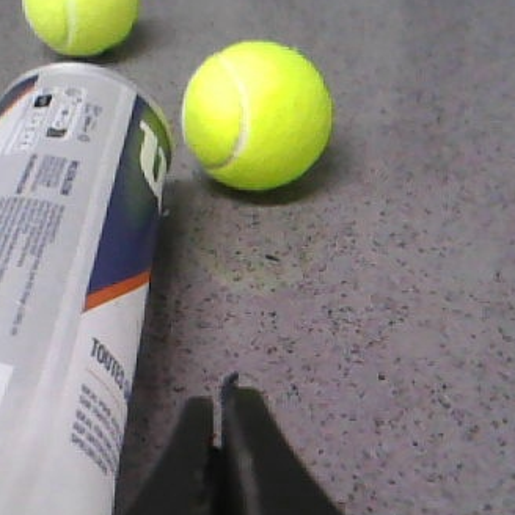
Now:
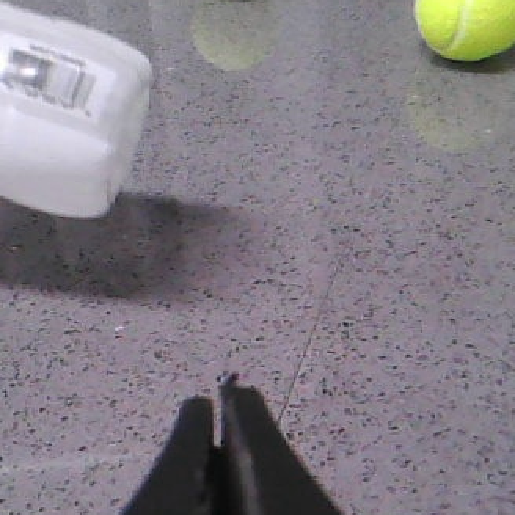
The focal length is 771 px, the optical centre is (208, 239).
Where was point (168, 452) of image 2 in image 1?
on the gripper
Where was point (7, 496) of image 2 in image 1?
out of view
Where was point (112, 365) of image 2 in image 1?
out of view
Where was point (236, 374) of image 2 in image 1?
out of view
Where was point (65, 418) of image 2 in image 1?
out of view
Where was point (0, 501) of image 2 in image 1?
out of view
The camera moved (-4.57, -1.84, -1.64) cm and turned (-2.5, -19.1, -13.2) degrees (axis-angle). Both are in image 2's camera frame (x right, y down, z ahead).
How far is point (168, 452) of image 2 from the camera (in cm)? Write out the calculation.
Match in image 1: it moves with the camera, so can't triangulate
Depth by eye ≈ 9.4 cm
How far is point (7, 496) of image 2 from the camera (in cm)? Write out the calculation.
Match in image 1: out of view, so can't triangulate
Depth by eye ≈ 26.8 cm
